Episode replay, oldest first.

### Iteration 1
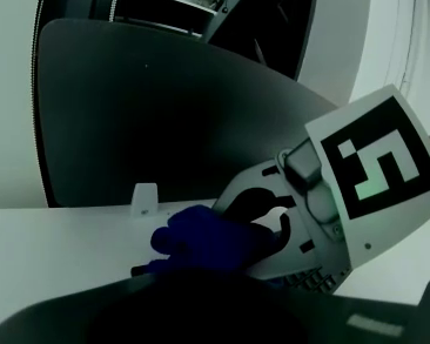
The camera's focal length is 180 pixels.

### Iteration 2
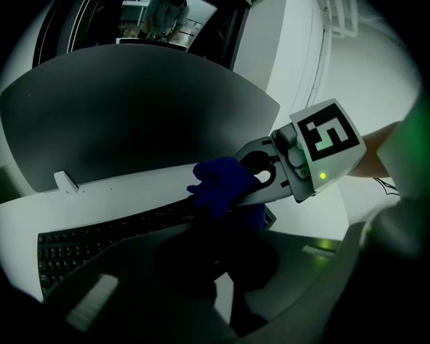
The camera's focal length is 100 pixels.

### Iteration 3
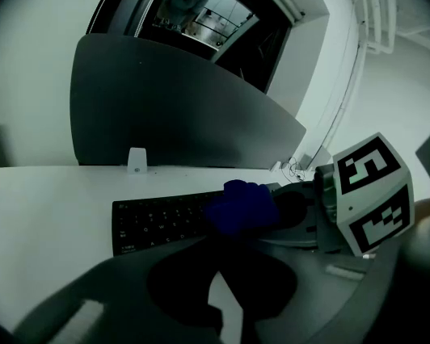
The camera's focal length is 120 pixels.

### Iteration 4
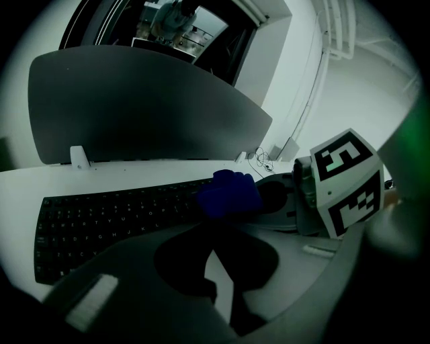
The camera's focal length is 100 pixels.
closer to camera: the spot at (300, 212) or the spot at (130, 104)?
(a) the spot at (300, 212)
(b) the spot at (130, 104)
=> (a)
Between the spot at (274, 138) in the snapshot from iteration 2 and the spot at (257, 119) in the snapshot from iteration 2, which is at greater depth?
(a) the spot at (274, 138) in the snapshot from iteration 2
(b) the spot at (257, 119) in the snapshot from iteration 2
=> (b)
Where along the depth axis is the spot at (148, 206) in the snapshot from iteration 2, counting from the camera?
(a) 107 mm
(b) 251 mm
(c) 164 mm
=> (c)
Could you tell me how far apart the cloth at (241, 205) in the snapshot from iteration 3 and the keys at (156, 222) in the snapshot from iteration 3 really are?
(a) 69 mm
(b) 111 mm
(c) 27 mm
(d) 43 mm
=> (b)
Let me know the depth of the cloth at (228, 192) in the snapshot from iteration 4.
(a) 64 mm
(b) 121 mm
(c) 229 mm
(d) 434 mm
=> (b)
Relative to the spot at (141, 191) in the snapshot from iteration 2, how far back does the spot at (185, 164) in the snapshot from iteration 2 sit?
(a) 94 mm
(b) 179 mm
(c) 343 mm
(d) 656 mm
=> (a)
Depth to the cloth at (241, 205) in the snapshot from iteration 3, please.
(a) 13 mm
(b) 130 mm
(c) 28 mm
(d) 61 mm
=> (b)
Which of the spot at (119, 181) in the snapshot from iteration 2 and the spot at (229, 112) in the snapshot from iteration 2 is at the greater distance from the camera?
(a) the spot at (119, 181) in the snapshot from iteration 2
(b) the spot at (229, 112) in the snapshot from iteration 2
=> (b)
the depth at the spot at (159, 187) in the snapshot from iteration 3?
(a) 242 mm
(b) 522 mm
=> (a)
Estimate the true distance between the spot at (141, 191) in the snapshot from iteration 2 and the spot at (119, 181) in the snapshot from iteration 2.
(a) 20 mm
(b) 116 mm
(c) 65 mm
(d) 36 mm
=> (c)
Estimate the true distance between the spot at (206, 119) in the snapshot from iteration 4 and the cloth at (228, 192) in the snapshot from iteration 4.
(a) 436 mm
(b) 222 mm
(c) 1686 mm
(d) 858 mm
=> (b)
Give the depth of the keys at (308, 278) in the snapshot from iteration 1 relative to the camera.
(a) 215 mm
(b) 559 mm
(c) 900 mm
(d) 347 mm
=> (a)
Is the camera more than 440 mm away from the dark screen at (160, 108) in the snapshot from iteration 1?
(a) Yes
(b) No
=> (b)
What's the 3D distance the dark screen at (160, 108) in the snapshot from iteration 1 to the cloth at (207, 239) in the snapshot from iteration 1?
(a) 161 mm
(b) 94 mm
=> (a)
